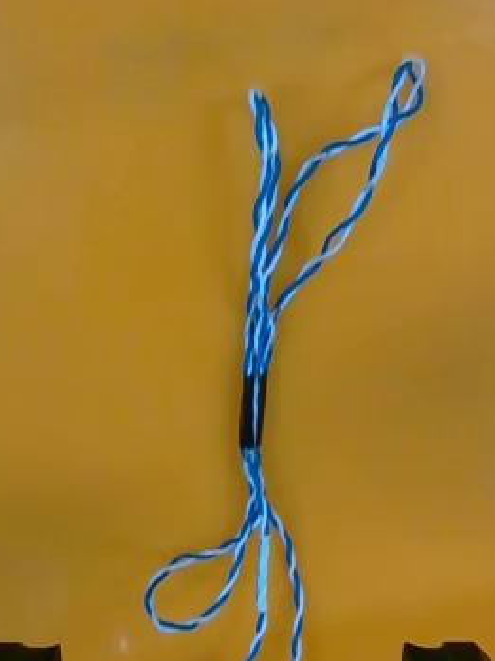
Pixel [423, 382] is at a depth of 18 cm.
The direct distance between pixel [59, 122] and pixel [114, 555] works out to 11 cm.
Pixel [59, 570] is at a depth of 20 cm.
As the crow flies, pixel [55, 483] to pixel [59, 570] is 3 cm.
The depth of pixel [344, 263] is 17 cm.
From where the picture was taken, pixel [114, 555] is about 20 cm away.
